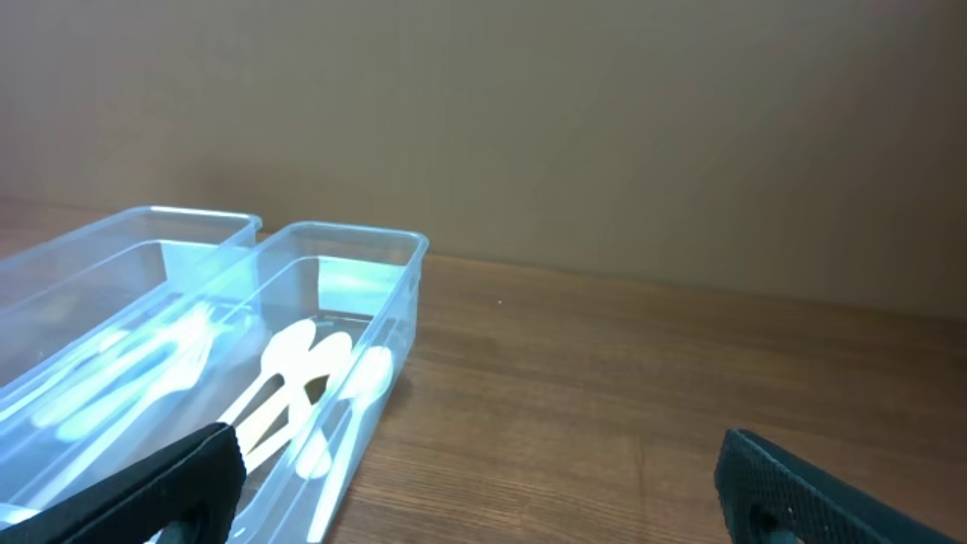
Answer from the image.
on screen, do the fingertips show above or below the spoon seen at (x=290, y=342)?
below
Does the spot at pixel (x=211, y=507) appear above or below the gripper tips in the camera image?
below
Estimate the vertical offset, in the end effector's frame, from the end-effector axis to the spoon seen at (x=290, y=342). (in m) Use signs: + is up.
-0.154
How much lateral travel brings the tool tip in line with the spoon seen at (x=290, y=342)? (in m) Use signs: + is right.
-0.160
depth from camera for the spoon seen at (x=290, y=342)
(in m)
0.411
